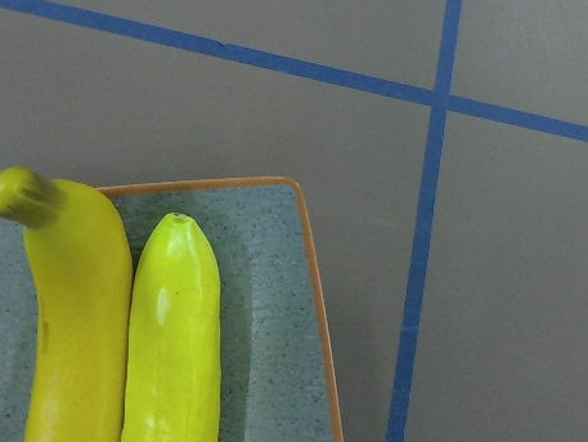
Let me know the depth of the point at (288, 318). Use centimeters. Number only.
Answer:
27.5
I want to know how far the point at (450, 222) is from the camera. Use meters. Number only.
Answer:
0.348
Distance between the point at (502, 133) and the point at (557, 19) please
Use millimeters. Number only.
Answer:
89
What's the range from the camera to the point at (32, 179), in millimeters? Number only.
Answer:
199
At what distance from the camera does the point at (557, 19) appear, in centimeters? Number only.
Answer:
37.4
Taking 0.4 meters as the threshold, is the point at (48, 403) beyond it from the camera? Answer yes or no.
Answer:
no
